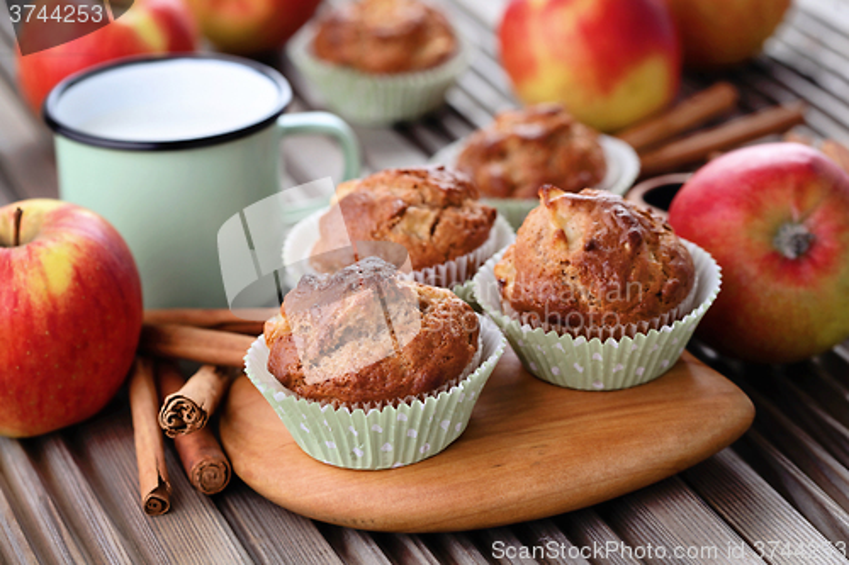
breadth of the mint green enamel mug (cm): 8.4
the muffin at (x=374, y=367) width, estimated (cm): 6.9
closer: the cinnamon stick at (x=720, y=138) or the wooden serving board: wooden serving board
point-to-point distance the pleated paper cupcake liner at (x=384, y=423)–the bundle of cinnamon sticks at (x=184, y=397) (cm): 6.4
